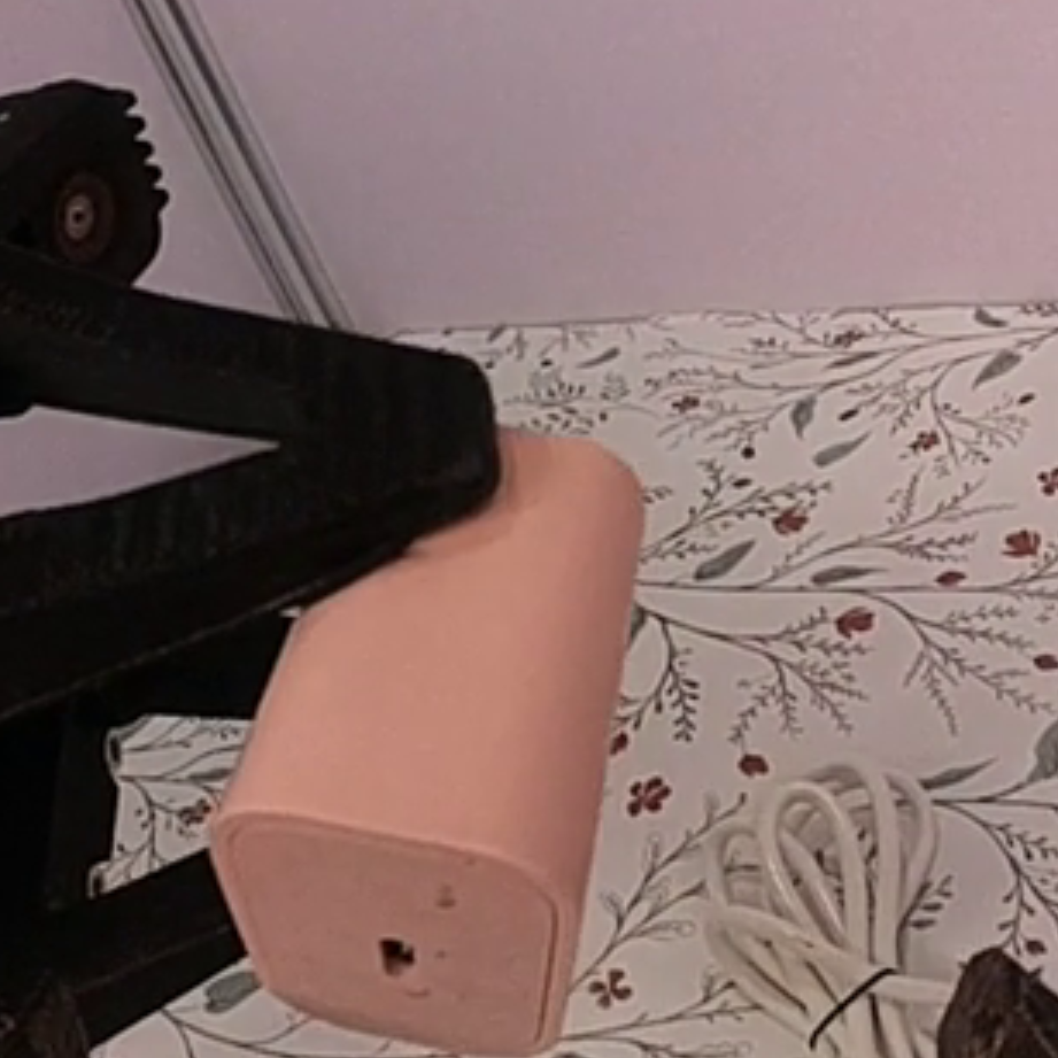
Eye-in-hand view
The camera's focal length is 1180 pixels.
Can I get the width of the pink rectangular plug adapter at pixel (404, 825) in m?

0.026m

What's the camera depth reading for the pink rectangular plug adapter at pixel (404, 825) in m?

0.076m

